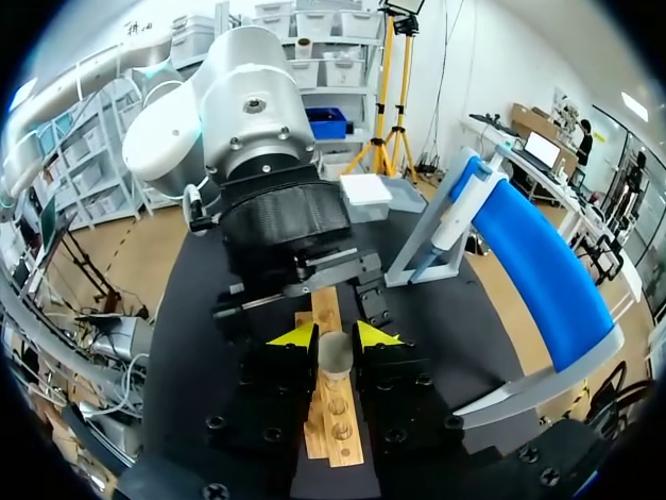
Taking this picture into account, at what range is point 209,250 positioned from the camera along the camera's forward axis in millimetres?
479

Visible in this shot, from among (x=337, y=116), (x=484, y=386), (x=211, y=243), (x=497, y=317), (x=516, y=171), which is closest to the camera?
(x=484, y=386)

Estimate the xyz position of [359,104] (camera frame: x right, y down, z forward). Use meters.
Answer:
(0.259, -1.433, 1.878)

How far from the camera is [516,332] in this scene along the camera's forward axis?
1.041m

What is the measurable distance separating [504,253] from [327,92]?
65.10 inches

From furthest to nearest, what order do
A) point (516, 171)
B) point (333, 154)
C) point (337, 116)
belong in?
1. point (516, 171)
2. point (333, 154)
3. point (337, 116)

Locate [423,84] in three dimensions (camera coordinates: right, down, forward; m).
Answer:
(0.929, -1.698, 1.710)

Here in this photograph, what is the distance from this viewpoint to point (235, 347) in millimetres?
327

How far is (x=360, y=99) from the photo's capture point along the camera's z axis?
1838 mm

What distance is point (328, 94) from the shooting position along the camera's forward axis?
1789mm

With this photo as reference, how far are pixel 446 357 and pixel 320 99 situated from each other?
7.380 ft

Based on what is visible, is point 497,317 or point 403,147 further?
point 403,147

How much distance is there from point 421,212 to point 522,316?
1345 millimetres

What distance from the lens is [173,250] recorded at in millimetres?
1518

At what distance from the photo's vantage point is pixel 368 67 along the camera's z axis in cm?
149.3

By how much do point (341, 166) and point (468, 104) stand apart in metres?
1.786

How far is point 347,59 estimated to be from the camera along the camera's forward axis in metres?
1.096

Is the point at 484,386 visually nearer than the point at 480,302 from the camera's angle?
Yes

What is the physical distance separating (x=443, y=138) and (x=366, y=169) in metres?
1.130

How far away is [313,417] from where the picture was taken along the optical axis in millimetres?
244

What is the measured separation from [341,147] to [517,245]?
2151 mm

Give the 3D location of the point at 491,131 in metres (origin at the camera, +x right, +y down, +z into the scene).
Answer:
(1.435, -1.061, 1.443)

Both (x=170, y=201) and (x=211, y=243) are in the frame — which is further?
(x=170, y=201)
